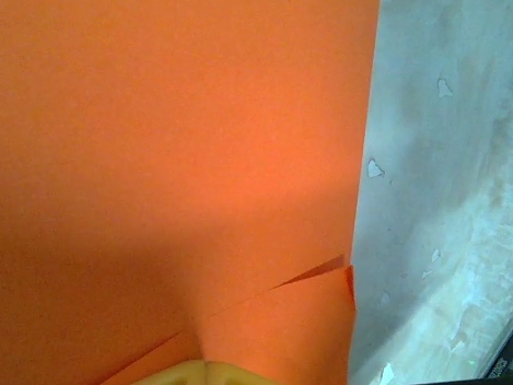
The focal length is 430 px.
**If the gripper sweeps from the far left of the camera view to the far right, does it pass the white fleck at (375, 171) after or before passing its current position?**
after

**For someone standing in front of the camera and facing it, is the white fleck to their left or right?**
left

